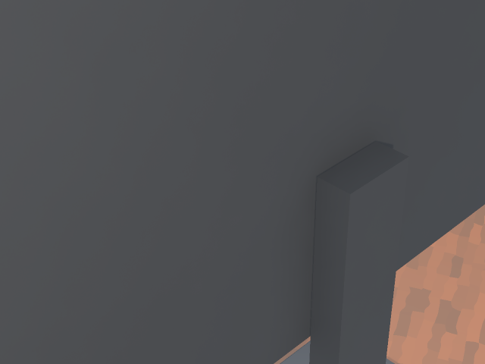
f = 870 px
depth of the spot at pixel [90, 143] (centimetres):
37
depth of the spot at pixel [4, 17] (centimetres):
32
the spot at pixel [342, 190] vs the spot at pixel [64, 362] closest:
spot at pixel [64, 362]
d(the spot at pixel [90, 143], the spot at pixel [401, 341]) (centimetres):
49
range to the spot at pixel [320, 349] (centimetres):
58
